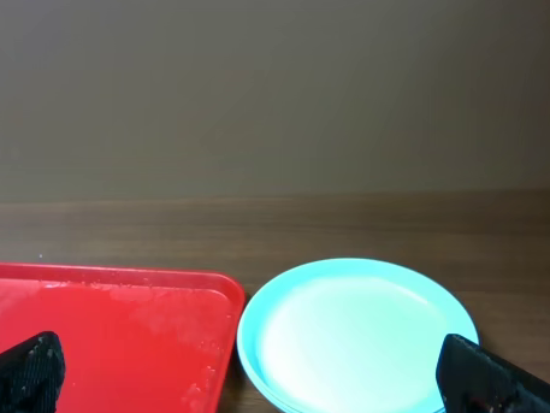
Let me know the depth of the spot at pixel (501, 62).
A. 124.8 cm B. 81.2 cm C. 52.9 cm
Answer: C. 52.9 cm
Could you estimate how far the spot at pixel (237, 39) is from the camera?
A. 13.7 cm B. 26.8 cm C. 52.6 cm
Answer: C. 52.6 cm
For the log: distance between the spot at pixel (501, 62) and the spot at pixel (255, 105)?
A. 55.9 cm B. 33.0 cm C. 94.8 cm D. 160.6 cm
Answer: B. 33.0 cm
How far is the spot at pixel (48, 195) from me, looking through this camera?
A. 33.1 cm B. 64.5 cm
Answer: B. 64.5 cm
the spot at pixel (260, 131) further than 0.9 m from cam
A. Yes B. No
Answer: B. No
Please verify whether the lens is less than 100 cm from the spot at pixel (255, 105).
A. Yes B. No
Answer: A. Yes
